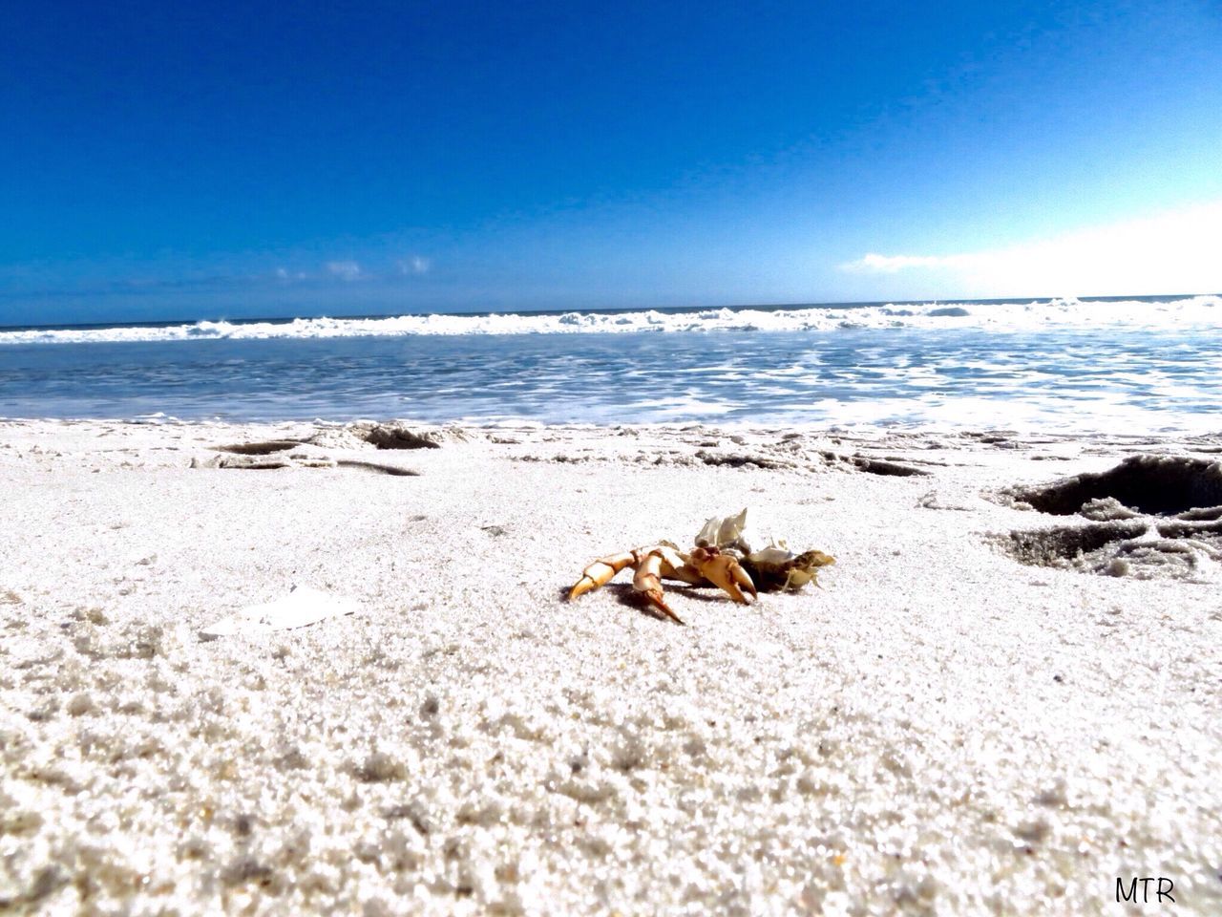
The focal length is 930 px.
- the crab at x=707, y=566 depth from viewpoint: 21.7 cm
